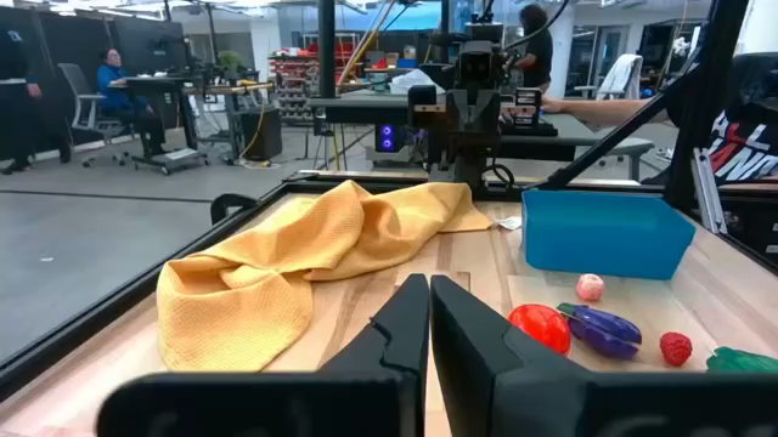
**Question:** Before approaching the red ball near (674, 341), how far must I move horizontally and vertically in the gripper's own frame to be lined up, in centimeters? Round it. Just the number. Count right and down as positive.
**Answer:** (23, 15)

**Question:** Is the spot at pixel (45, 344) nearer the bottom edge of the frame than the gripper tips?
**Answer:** yes

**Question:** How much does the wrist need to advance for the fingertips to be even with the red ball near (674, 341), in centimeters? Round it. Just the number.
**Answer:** 18

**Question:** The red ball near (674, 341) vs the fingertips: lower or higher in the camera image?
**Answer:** lower

